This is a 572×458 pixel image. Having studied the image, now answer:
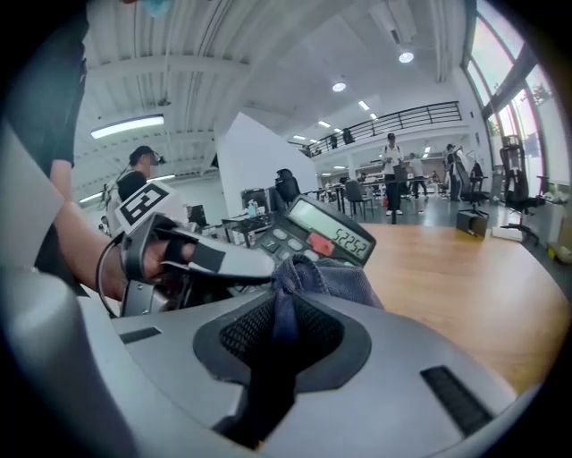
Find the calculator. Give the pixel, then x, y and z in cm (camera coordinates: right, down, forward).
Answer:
(317, 235), at (3.6, 1.3, 15.6)

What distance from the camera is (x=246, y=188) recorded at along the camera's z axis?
3.065 meters

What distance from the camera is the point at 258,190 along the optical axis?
308.1 cm

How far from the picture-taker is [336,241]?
15.2cm

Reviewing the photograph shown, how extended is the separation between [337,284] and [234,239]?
8.087ft

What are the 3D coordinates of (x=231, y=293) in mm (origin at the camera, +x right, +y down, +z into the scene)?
(-54, 67, 116)

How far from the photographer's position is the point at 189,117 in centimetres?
179.6

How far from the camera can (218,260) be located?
0.336 feet

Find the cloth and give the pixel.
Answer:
[326,279]

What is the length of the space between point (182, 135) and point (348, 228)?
3673mm

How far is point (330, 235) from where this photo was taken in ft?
0.508

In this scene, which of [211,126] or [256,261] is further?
[211,126]

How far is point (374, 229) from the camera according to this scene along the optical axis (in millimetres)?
678

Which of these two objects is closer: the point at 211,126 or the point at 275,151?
the point at 211,126

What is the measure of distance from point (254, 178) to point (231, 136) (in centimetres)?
115.6

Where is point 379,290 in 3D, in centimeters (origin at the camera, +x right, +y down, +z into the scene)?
(22.4, 16.0, 27.0)

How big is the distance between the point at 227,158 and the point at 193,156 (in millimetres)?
1909

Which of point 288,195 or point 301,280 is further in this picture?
point 288,195

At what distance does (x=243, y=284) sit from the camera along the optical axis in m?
0.111
